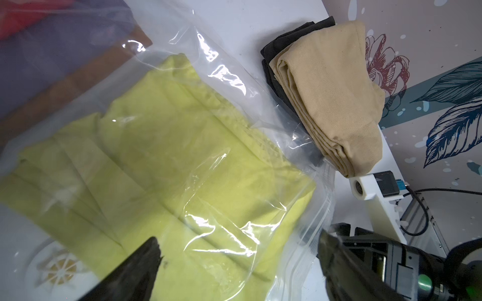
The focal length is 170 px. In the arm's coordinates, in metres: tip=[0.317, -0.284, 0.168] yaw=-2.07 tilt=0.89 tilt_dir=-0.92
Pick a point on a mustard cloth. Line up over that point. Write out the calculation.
Mustard cloth: at (166, 168)
Spot straight below the gripper: (198, 226)
Offset right in the picture ≈ -0.038 m
Offset up in the picture ≈ 0.053 m
Picture right, in the arm's axes = (cos(yaw), sin(yaw)) = (cos(-2.07), sin(-2.07)) = (-0.479, -0.878)
Picture up, in the arm's axes = (-sin(yaw), cos(yaw)) = (0.878, -0.479)
Move = offset right × picture right + offset up × picture up = -0.038 × (-0.479, -0.878) + 0.053 × (0.878, -0.479) = (0.065, 0.008) m
New position = tip + move = (0.317, -0.284) + (0.065, 0.008) = (0.382, -0.276) m
Length of the move = √(0.065² + 0.008²) = 0.065 m
Lined up already (within 0.02 m)? 0.065 ≥ 0.02, so no
